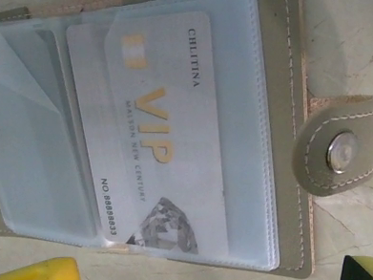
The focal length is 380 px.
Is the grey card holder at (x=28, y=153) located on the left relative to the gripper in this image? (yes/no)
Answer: Yes
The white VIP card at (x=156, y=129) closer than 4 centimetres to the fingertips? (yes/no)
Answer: No
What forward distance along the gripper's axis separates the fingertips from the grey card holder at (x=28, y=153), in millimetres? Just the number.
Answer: 70
